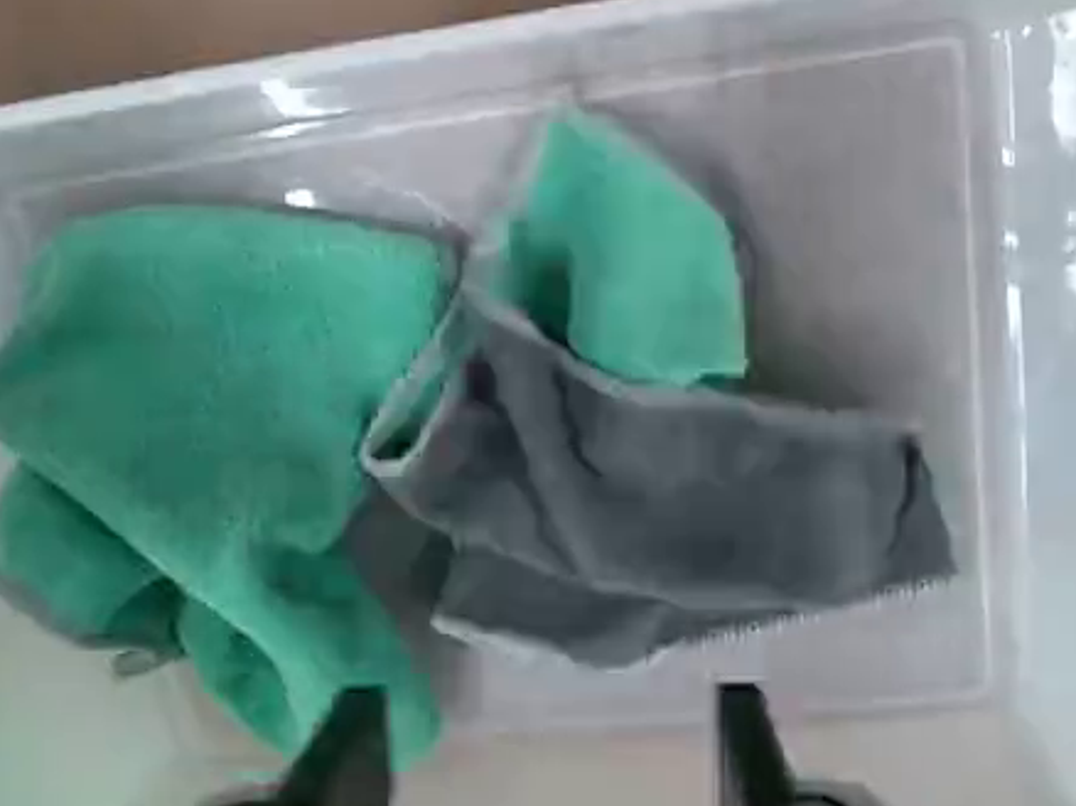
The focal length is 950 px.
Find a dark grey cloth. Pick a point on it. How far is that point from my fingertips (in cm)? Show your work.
Where the fingertips would meet: pixel (558, 715), depth ≈ 15.6 cm
Dark grey cloth: pixel (625, 519), depth ≈ 26.0 cm
Forward = object depth − fingertip depth = 26.0 − 15.6 = 10.4 cm
Right of the fingertips ≈ 1.3 cm
Down from the fingertips ≈ -1.7 cm
Straight-line distance = √(forward² + right² + down²) = √(10.4² + 1.3² + (-1.7)²) = 10.6 cm
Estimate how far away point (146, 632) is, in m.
0.264
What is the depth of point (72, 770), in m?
0.285
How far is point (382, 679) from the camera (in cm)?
28.1
